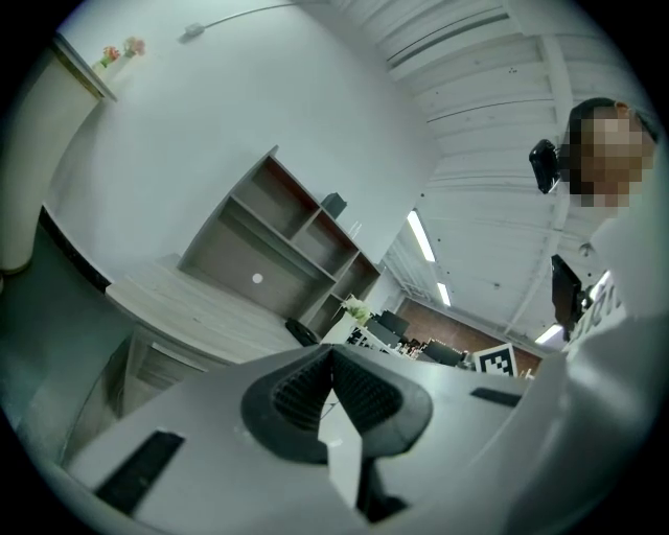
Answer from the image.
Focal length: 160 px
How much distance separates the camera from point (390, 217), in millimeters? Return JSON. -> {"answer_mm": 1100}
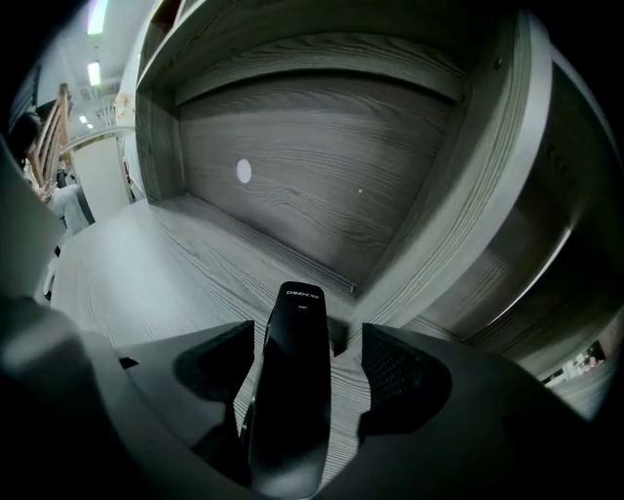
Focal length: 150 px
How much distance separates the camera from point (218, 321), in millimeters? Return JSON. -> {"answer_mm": 148}
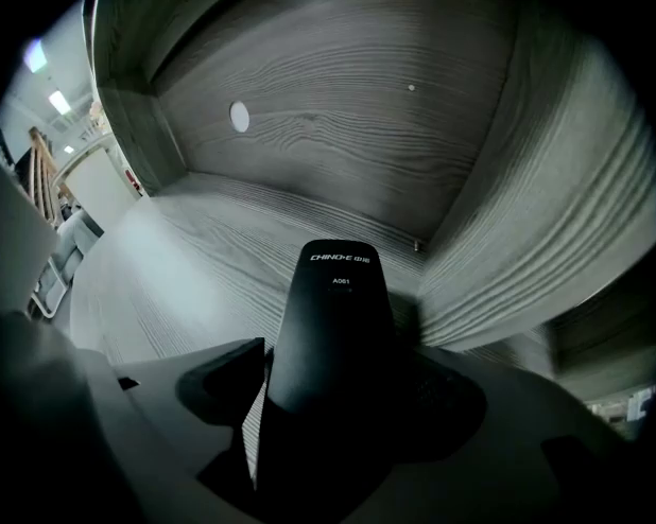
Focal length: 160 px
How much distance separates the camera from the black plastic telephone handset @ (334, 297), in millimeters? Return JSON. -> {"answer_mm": 101}
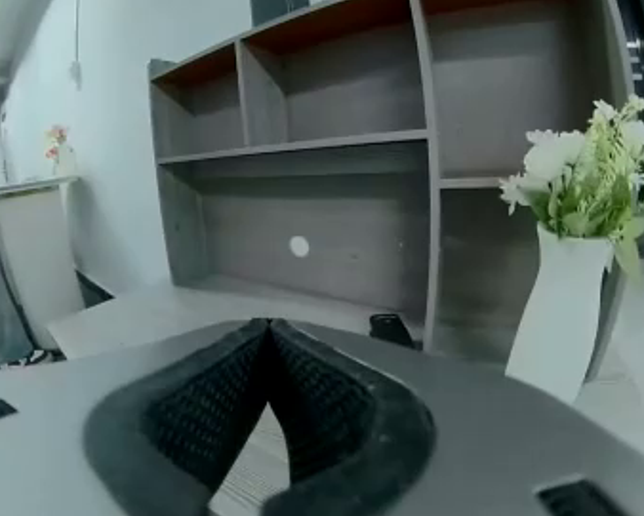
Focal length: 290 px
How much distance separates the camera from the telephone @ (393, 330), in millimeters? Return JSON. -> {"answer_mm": 445}
